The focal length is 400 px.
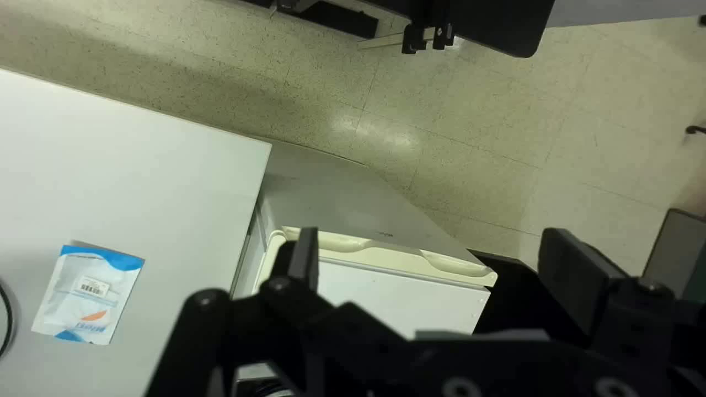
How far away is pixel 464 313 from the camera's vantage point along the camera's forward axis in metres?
0.848

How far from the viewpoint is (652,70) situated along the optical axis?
1.967 metres

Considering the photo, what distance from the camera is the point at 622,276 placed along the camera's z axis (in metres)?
0.123

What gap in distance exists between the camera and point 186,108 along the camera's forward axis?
1490mm

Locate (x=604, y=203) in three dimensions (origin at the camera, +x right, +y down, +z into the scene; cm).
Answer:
(133.3, 1.8, 215.6)

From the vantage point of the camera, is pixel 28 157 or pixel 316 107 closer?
pixel 28 157

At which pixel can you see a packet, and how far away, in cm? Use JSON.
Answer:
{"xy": [91, 294], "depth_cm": 81.8}

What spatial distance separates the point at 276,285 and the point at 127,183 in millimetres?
769

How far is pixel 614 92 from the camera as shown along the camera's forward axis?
6.397 ft

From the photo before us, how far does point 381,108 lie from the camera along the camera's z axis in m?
1.675

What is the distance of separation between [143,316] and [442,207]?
1.368m

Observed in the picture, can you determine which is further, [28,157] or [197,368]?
[28,157]

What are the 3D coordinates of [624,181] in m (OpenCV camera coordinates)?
(1.429, -0.102, 2.141)

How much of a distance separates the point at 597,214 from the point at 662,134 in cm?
51.7

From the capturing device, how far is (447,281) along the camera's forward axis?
816 mm

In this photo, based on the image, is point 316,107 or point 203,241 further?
point 316,107

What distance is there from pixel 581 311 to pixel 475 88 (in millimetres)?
1762

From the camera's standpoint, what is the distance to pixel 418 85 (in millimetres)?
1686
